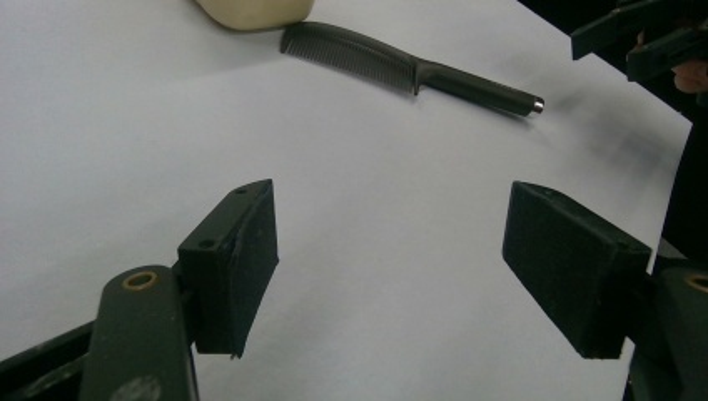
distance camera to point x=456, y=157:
25.5 centimetres
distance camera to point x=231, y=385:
13.0 centimetres
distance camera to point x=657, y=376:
6.3 centimetres
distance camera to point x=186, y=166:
17.6 centimetres
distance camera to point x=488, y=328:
18.2 centimetres
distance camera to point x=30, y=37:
19.0 centimetres
